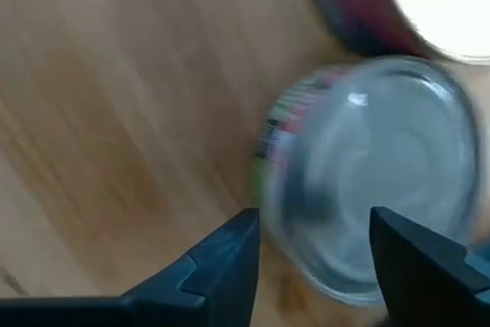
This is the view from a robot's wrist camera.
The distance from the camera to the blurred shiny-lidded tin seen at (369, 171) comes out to 0.118 meters.
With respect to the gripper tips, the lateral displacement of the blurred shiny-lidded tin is 0.016 meters to the right.
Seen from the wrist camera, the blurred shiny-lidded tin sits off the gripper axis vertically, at 0.011 meters up.
